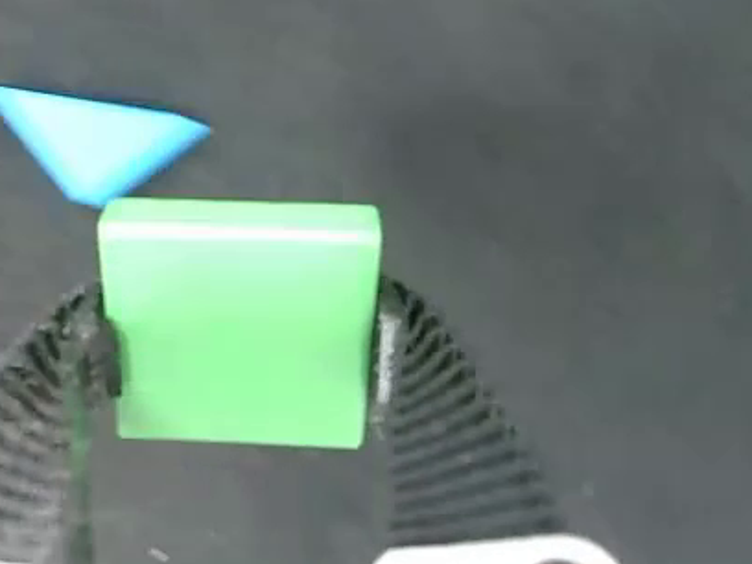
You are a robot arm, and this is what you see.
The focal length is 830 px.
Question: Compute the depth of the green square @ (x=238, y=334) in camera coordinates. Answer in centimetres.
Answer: approximately 12 cm

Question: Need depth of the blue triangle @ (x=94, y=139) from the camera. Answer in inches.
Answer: approximately 8 in

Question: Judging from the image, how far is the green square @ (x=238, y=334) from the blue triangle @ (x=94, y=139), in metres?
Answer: approximately 0.10 m

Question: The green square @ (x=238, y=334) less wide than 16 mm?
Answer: no

